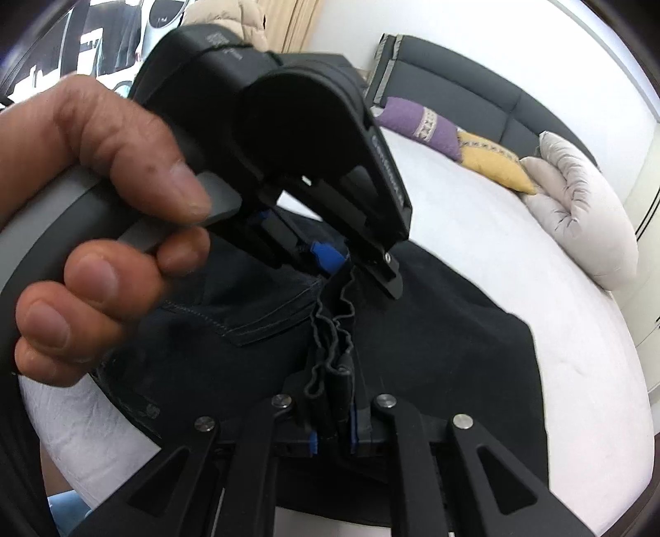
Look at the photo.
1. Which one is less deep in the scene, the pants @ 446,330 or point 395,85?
pants @ 446,330
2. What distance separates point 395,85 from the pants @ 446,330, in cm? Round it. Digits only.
173
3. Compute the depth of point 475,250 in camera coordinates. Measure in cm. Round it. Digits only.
35
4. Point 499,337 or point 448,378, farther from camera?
point 499,337
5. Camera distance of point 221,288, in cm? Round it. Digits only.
16
